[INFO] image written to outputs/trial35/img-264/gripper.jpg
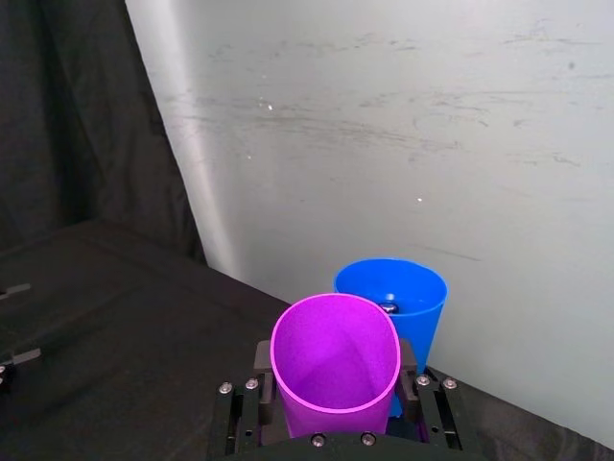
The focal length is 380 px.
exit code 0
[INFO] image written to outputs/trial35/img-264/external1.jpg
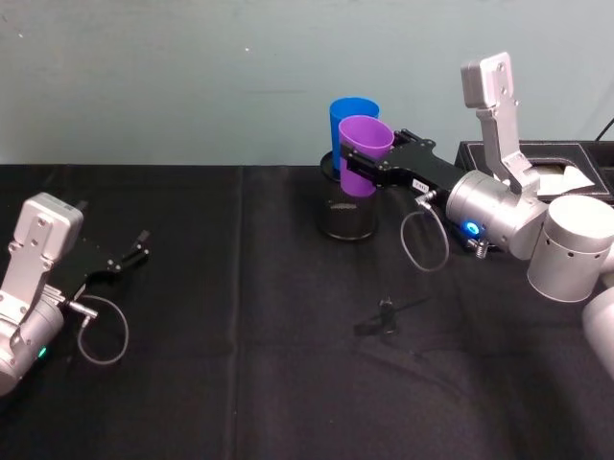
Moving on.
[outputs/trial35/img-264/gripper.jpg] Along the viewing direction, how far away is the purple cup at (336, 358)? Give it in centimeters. 17.4
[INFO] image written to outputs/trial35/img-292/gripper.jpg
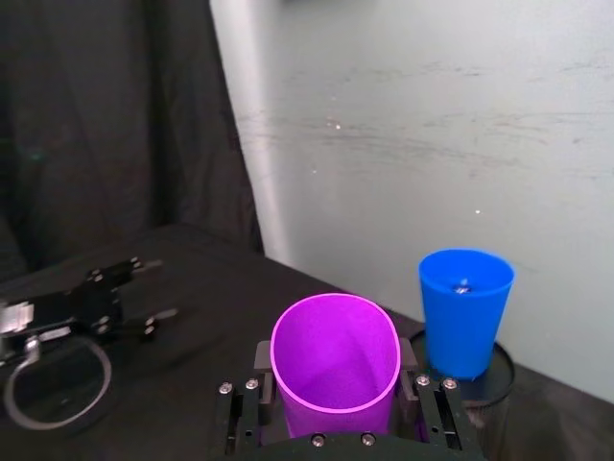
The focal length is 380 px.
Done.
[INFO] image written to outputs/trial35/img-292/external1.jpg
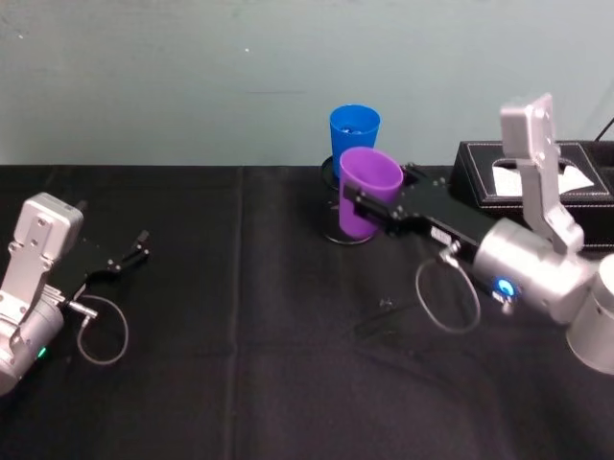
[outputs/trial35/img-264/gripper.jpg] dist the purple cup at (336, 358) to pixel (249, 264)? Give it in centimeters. 90.0
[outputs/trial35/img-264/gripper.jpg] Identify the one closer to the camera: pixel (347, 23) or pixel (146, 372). pixel (146, 372)
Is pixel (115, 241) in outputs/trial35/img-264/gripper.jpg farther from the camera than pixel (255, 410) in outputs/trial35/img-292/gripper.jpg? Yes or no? Yes.
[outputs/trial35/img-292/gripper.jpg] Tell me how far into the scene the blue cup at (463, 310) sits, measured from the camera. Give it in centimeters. 23.6
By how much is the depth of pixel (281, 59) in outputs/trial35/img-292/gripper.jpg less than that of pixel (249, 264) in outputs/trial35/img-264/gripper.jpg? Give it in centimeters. 17.2
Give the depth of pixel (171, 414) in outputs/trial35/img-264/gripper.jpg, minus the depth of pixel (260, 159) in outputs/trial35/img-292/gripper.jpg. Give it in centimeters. -71.6
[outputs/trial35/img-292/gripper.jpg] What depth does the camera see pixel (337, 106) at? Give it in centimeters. 82.3
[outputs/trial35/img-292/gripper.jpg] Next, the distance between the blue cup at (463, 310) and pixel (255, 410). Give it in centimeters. 15.8
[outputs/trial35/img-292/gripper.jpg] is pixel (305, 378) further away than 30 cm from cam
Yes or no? No.
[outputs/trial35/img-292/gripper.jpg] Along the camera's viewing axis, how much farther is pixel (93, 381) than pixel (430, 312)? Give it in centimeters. 18.4
